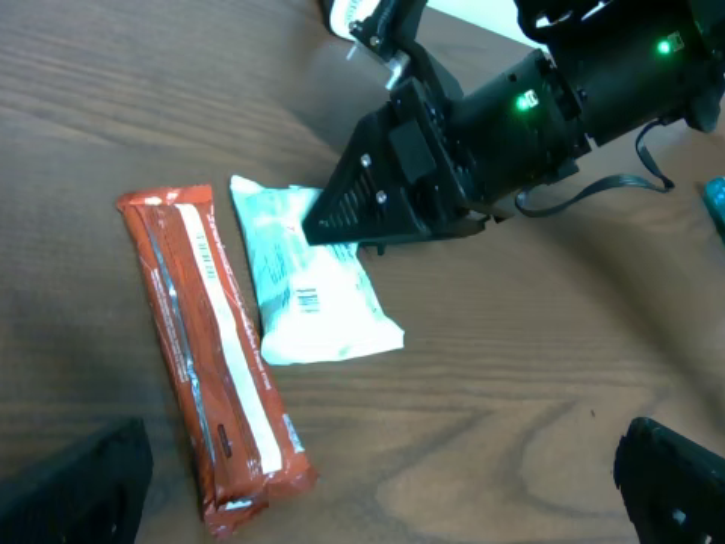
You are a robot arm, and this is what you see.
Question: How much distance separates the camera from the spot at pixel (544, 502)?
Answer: Relative to the camera, the spot at pixel (544, 502) sits at a depth of 28.5 centimetres.

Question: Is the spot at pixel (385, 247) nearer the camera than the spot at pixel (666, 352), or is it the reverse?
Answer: In the depth comparison of the spot at pixel (385, 247) and the spot at pixel (666, 352), the closer one is the spot at pixel (385, 247).

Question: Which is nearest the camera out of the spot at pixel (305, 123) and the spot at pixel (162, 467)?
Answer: Measured from the camera, the closer of the spot at pixel (305, 123) and the spot at pixel (162, 467) is the spot at pixel (162, 467).

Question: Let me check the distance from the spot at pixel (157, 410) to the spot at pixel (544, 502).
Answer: The spot at pixel (157, 410) and the spot at pixel (544, 502) are 22.2 centimetres apart.

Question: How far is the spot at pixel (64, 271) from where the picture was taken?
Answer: The scene depth at the spot at pixel (64, 271) is 23.9 centimetres.

